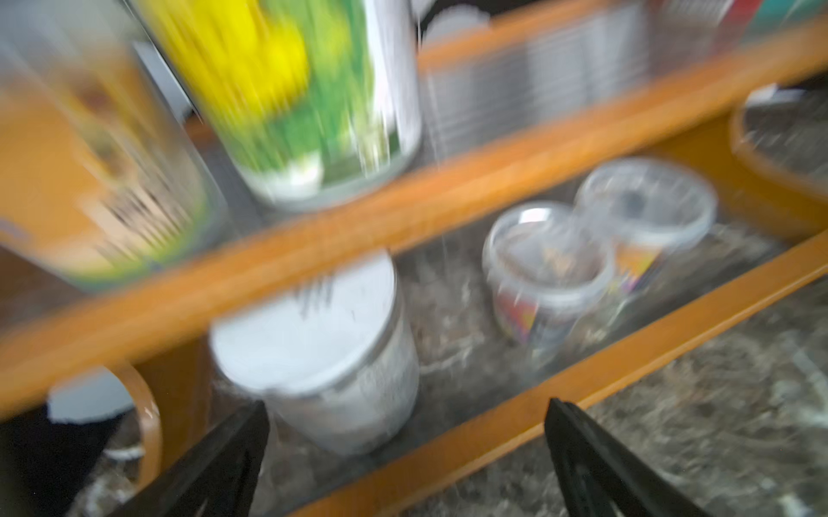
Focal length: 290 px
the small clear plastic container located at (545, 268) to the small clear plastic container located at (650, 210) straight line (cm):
8.1
